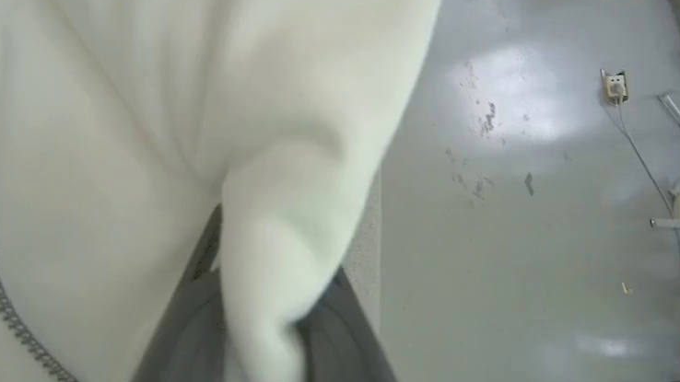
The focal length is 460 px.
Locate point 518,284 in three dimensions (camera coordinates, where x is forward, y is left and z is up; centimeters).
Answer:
(102.9, -35.6, -19.2)

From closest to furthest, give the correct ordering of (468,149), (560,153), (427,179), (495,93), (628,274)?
(427,179), (468,149), (495,93), (560,153), (628,274)

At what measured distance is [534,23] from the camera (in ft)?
4.344

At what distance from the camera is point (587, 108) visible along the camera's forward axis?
4.760 ft

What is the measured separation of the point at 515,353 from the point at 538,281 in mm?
184

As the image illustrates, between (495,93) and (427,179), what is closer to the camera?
(427,179)

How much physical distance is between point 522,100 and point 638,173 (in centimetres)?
67.7

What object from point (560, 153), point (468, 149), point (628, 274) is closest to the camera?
point (468, 149)

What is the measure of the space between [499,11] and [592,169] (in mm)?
513

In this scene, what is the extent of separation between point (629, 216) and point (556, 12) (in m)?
0.636

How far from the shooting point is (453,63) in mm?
1023

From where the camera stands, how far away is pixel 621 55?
68.21 inches

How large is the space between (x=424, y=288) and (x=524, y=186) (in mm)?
434

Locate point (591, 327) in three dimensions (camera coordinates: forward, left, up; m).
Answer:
(1.223, -0.586, -0.324)

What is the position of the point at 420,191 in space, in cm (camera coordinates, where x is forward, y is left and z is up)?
(86.9, -14.1, 0.0)

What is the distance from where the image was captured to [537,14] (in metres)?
1.344

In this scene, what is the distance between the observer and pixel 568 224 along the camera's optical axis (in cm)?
123.2

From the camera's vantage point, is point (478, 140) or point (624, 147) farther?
point (624, 147)

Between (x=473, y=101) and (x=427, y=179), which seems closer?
(x=427, y=179)

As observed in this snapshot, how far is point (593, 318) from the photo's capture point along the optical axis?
4.083 ft

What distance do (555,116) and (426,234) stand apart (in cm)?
64.9

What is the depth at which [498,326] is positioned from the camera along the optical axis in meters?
0.956

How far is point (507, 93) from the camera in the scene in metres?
1.147
